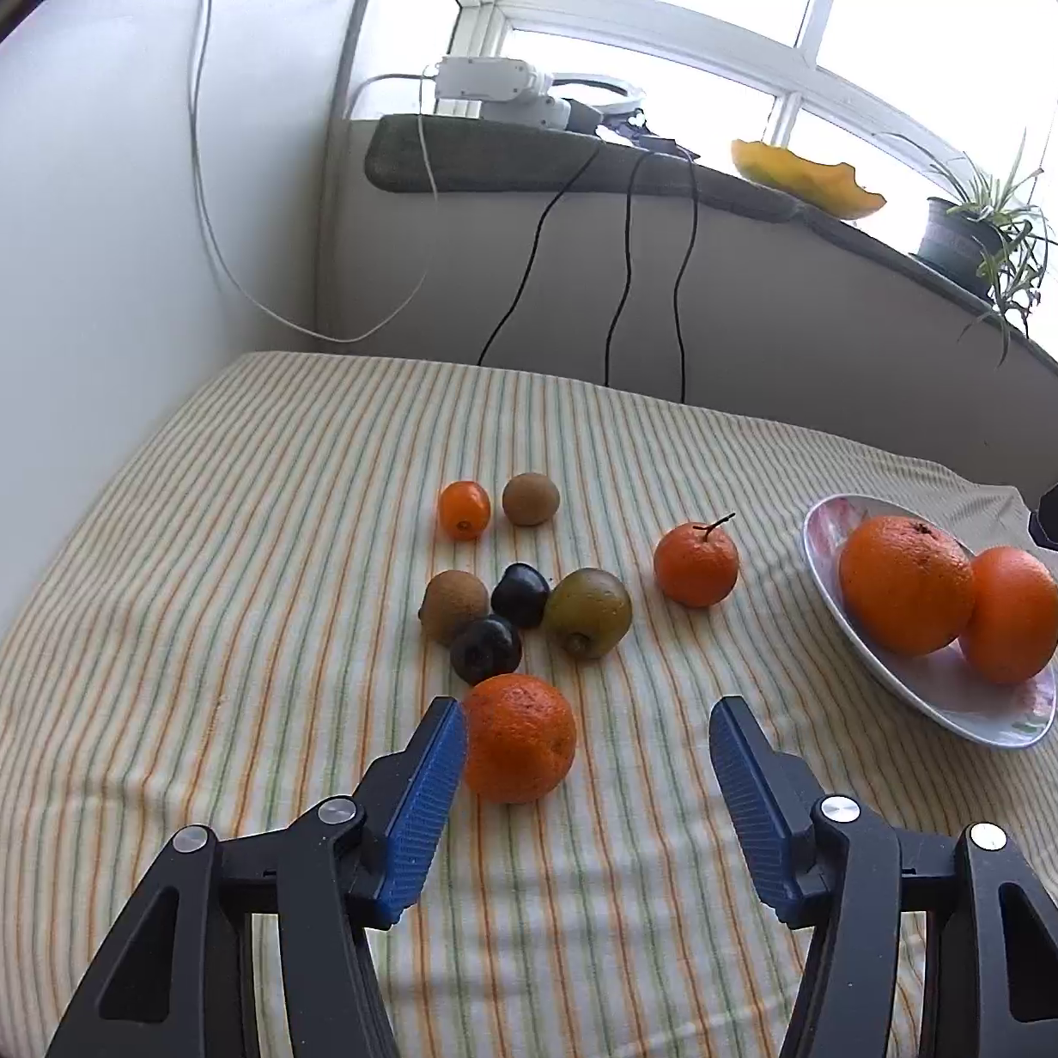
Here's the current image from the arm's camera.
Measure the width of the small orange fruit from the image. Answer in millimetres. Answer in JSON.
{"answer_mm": 24}
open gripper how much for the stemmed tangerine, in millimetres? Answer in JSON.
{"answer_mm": 38}
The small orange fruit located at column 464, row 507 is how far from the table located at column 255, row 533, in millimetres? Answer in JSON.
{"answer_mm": 99}
